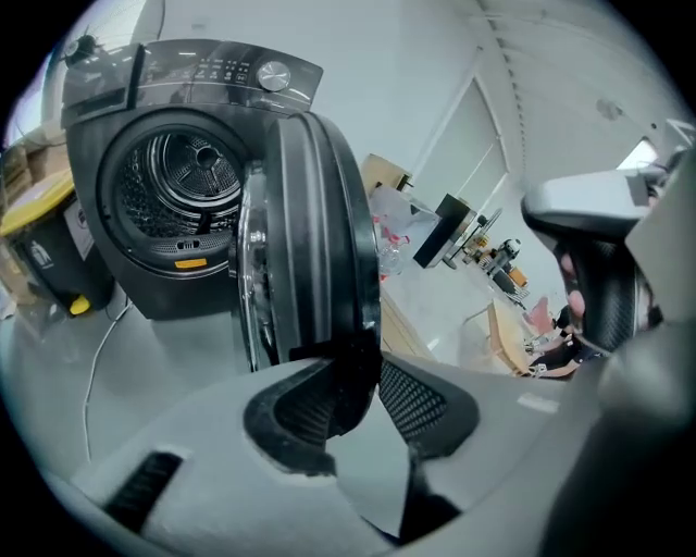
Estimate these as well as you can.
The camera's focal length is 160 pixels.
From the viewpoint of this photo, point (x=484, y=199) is 3.27 m away.
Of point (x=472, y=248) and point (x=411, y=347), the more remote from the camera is point (x=472, y=248).
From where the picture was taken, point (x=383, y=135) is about 1.09 m away.
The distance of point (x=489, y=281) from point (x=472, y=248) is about 1.09 m.
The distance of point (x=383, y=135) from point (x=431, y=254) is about 1.61 m.
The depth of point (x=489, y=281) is 3.47 m.
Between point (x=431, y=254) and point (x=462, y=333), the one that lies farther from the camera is point (x=431, y=254).
